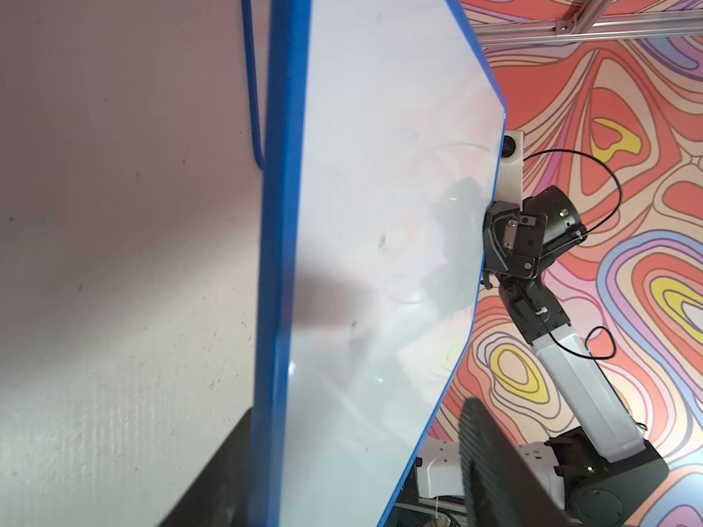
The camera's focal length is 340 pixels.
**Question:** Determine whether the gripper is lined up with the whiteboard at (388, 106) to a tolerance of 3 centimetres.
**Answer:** Nope.

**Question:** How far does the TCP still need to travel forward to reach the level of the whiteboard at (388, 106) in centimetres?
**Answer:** 3 centimetres in the pointing direction.

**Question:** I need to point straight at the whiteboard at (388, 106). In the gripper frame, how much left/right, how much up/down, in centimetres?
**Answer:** Move the gripper 1 centimetre right and 7 centimetres up.

